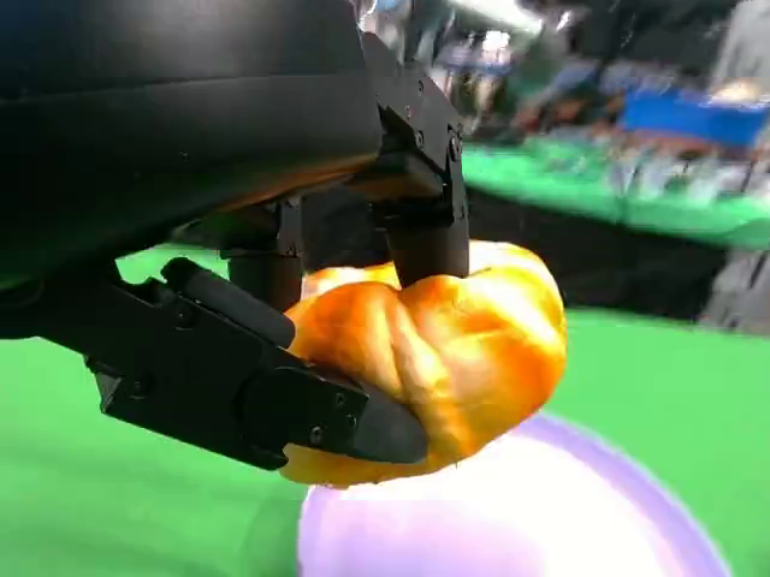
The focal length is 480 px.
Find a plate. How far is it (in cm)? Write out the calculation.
Location: (543, 517)
Opposite edges: (307, 495), (669, 495)
Size in the image = 669 − 307 = 362 px
True size ≈ 20.3 cm
Depth = focal length × true size ÷ size in the image = 480 × 20.3 ÷ 362 = 26.9 cm
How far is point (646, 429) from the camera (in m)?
0.348
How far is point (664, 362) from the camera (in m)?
0.452
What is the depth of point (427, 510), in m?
0.256
